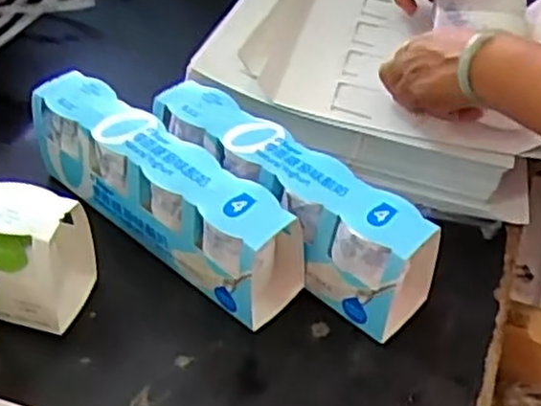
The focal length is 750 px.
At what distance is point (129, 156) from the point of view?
1.974 feet

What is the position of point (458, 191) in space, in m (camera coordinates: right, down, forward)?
(0.174, -0.011, 0.687)

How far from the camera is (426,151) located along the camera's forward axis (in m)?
0.68

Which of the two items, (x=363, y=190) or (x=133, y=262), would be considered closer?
(x=363, y=190)

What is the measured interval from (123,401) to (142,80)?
42.7 centimetres

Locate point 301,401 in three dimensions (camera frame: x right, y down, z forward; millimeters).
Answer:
(23, 146, 551)

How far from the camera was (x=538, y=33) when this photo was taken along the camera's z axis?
0.79 m

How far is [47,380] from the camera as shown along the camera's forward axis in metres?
0.55

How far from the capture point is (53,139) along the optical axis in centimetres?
67.5

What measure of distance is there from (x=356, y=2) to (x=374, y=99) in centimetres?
19.6

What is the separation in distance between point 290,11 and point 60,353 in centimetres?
42.3

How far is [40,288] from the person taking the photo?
1.820ft

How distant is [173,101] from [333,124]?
15.2 centimetres

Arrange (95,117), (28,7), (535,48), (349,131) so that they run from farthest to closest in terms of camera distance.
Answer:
1. (28,7)
2. (349,131)
3. (95,117)
4. (535,48)

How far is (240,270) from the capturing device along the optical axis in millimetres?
554

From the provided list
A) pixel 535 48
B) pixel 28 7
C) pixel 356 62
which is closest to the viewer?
pixel 535 48

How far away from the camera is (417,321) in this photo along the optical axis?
0.61m

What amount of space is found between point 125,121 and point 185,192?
0.10 m

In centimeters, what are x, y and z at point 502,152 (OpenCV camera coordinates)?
(21.1, -4.6, 67.4)

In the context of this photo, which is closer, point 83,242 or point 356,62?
point 83,242

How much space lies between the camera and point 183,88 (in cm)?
66.9

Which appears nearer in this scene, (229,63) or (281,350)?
(281,350)

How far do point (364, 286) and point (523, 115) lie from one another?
0.582 feet
